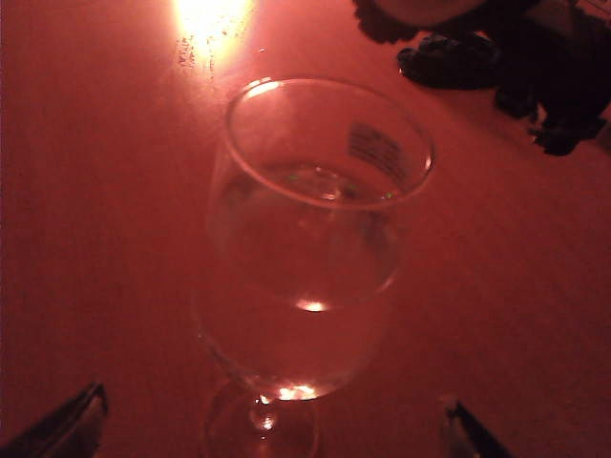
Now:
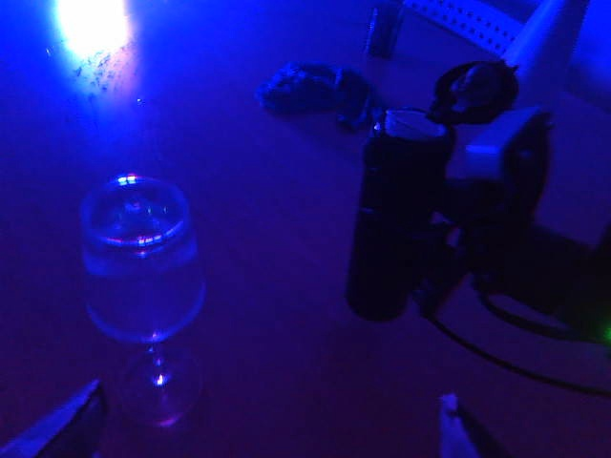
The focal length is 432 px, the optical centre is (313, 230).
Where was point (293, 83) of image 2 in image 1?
[445, 49]
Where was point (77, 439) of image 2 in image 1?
on the gripper
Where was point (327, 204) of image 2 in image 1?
[489, 204]
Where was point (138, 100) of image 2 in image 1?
[260, 49]
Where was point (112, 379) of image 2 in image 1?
[194, 405]
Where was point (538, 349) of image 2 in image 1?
out of view
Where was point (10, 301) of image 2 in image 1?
[80, 266]
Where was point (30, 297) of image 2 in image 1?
[105, 265]
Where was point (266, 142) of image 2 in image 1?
[408, 116]
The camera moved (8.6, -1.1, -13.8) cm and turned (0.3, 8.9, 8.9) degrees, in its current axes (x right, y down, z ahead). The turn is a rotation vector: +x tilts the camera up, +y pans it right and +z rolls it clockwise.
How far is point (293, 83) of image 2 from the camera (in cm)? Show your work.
In image 1: (445, 49)
Lens distortion: small
With the camera's turn undone = (445, 49) rotated by (-0.3, -8.9, -8.9) degrees = (346, 44)
Shift in x = 346 - 293 = 53 px
Pixels from centre = 346 - 313 = 33 px
Depth = (focal length * move right - pixels from centre * move ahead) / shift = (432 * 8.6 - 33 * (-13.8)) / 53 = (3715.2 - (-455.4)) / 53 = 4170.6 / 53 = 78.7 cm
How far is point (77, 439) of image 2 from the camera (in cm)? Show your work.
In image 1: it moves with the camera, so can't triangulate
Depth by eye ~ 8.0 cm
